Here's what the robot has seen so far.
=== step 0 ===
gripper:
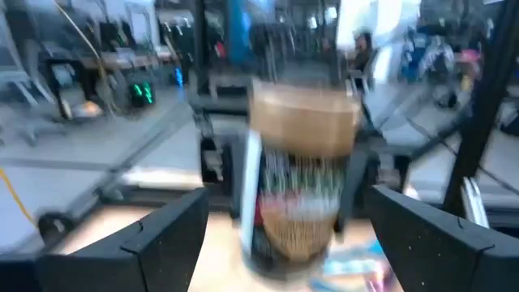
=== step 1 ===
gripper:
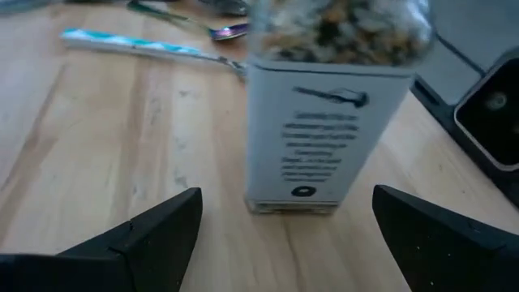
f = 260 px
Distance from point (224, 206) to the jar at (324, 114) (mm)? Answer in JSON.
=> {"result_mm": 74}
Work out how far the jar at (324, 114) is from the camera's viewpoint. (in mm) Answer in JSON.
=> {"result_mm": 67}
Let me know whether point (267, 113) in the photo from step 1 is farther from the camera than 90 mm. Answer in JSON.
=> {"result": false}
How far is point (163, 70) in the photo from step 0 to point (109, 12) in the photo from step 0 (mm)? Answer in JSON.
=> {"result_mm": 1290}
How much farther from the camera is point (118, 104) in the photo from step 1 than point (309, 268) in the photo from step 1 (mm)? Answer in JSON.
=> {"result_mm": 53}
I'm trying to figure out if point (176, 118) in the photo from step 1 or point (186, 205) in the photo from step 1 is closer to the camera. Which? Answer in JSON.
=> {"result": "point (186, 205) in the photo from step 1"}
